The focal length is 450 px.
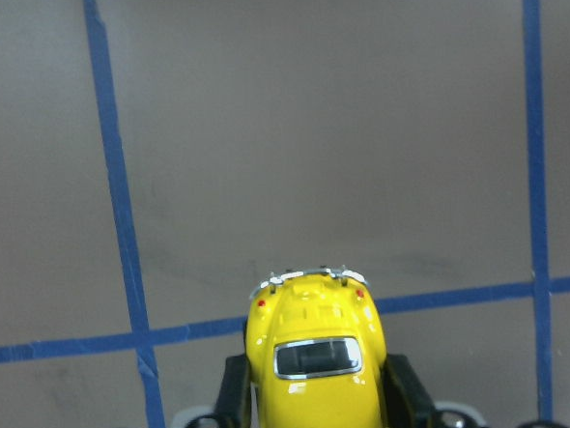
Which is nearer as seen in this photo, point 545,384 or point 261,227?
point 261,227

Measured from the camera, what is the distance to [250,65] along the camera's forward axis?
9.70 inches

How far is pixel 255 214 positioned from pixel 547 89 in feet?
0.60

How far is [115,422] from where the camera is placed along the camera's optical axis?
263 millimetres

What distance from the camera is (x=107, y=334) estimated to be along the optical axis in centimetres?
25.8

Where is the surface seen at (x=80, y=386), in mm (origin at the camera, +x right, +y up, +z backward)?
(-119, -101, -260)

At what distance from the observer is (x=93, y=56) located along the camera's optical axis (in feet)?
0.79

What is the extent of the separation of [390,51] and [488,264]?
0.14 metres

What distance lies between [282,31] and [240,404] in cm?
19.5

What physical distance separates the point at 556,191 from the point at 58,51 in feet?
0.96

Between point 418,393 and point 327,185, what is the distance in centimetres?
14.7

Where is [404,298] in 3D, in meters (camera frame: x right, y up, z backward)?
(0.071, -0.050, -0.266)

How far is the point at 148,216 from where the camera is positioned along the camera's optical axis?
252mm

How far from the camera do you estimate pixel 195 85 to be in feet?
0.81

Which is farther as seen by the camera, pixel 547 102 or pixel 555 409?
pixel 555 409

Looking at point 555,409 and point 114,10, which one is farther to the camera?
point 555,409

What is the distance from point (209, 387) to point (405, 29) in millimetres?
234

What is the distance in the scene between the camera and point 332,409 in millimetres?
129

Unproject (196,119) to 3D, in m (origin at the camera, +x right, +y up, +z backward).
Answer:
(-0.049, 0.052, -0.248)

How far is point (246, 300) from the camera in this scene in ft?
0.85

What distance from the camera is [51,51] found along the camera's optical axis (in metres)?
0.24
